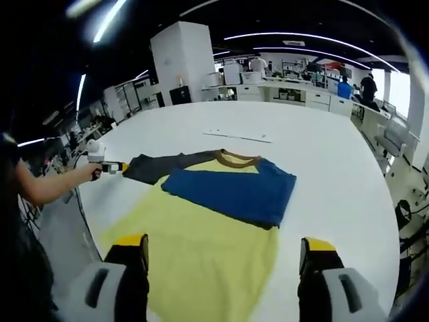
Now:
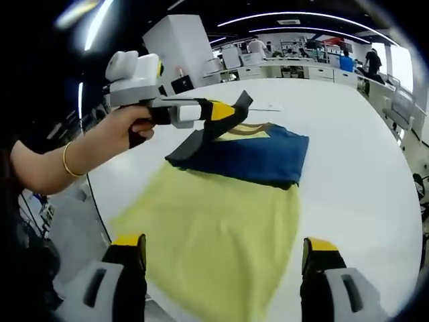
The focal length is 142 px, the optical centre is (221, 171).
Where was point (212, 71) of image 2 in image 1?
[211, 85]
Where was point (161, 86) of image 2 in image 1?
[160, 93]
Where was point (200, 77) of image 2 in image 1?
[198, 89]
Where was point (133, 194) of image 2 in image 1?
[122, 211]
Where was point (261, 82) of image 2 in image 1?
[258, 107]
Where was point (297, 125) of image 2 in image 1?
[287, 161]
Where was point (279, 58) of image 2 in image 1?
[278, 79]
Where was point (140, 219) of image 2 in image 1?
hidden
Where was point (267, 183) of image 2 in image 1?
[250, 222]
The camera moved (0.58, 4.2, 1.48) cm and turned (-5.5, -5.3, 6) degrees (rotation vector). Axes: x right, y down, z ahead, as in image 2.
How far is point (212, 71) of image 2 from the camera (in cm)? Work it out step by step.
Match in image 1: (211, 85)
Lens distortion: too large to triangulate
Depth by eye ~ 218.0 cm
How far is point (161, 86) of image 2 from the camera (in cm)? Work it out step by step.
Match in image 1: (160, 93)
Lens distortion: too large to triangulate
Depth by eye ~ 270.4 cm
